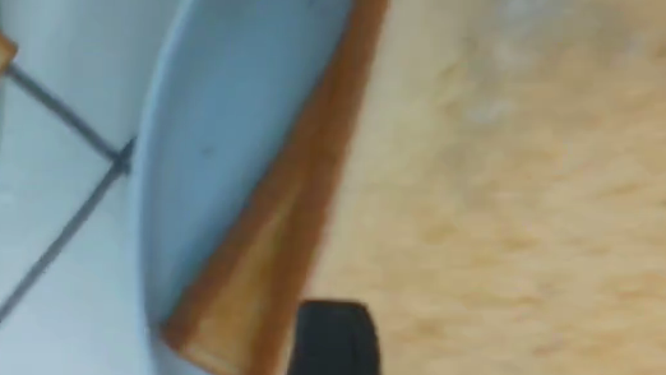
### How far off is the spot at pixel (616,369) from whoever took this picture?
0.218 meters

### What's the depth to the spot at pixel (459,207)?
0.203 meters

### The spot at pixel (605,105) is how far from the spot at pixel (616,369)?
0.048 meters

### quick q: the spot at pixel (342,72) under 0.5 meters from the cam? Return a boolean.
True

